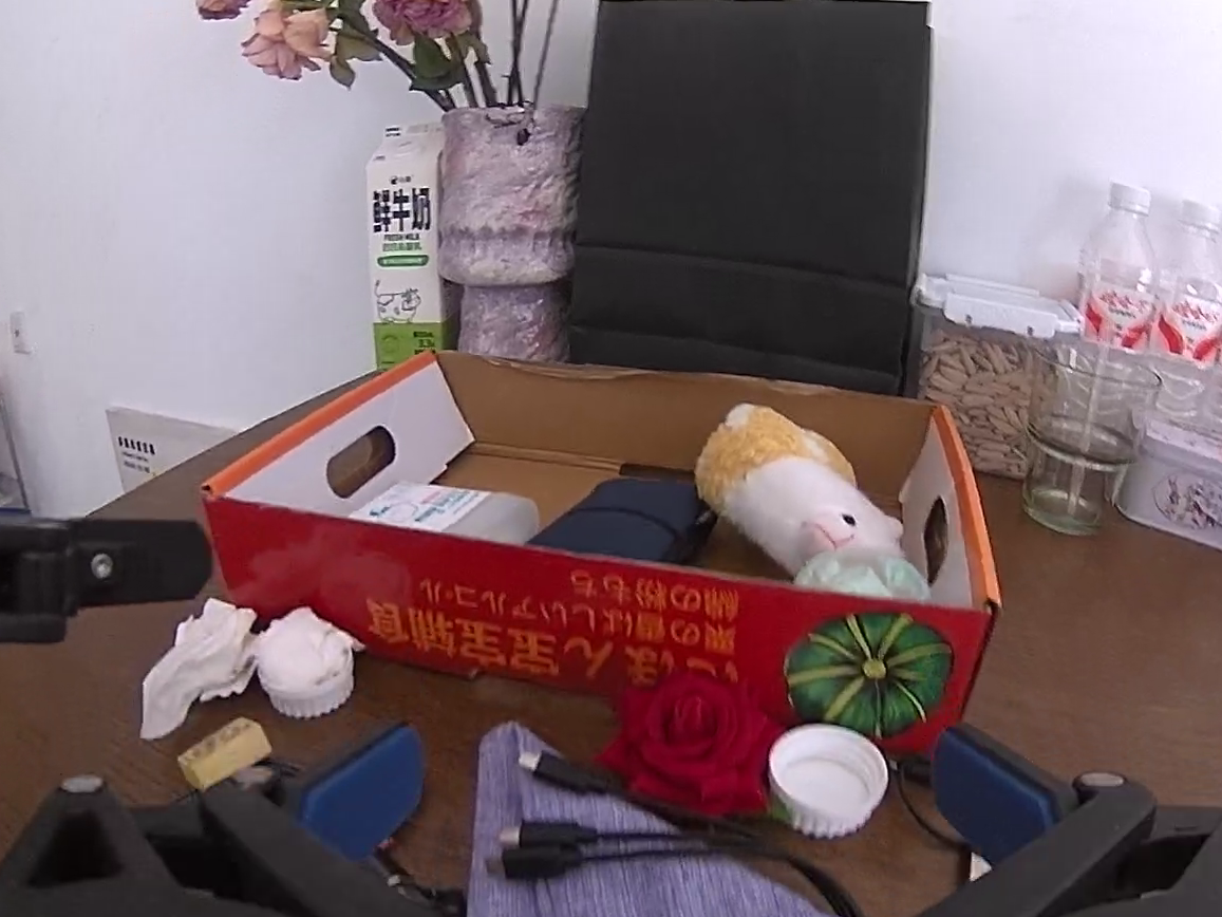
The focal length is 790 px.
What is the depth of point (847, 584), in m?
0.284
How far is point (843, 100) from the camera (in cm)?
45.6
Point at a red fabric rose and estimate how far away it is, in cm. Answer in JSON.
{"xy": [705, 737], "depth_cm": 24.9}
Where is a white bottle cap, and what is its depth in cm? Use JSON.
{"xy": [826, 780], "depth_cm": 25.8}
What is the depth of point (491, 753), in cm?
27.0
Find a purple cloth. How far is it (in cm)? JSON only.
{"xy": [636, 880], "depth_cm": 21.4}
